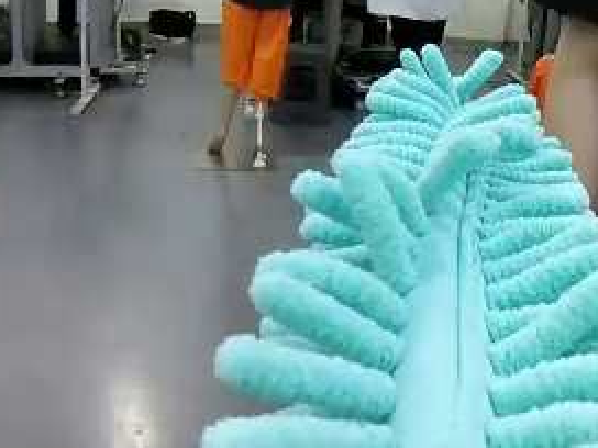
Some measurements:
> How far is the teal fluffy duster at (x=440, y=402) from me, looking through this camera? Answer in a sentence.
I'd estimate 9.7 centimeters.
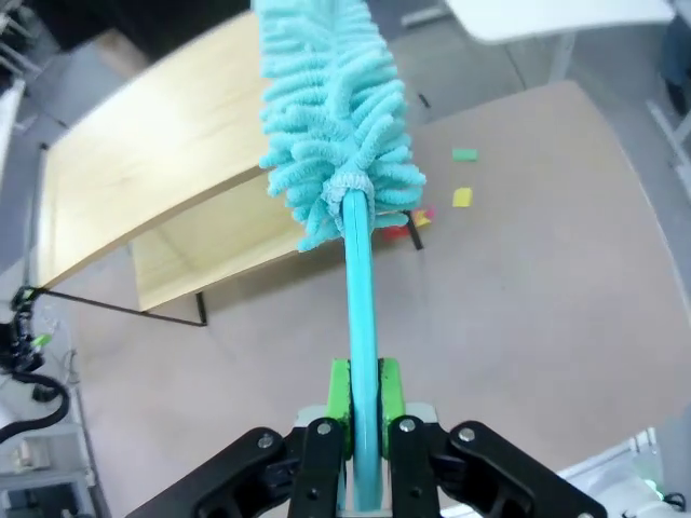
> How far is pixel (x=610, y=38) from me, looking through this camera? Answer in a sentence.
I'd estimate 124.3 centimeters.
